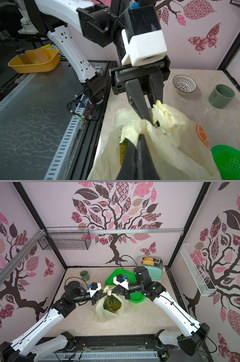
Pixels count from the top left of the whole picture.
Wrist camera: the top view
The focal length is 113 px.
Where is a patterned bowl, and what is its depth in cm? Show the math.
Position in the image: (184, 84)
Edge pixels: (180, 75), (189, 93)
Size in pixels = √((189 − 180)² + (93 − 75)²) = 20 px
Physical size ≈ 10.2 cm
Depth = focal length × physical size / size in pixels = 113 × 10.2 / 20 = 57.6 cm
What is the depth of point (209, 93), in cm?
61.0
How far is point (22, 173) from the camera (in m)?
0.36
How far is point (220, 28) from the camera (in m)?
0.62
